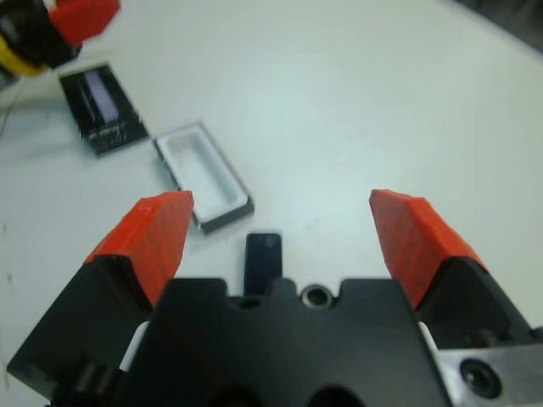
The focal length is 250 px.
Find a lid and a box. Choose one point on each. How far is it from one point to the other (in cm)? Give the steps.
Lid: at (100, 107), depth ≈ 23.7 cm
Box: at (201, 177), depth ≈ 23.2 cm
Difference across the image ≈ 11.9 cm
Depth difference = 23.7 − 23.2 = 0.5 cm
Total distance = √(difference across the image² + depth difference²) = √(11.9² + 0.5²) = 11.9 cm
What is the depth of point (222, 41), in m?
0.342
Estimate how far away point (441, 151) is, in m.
0.267
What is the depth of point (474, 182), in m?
0.249
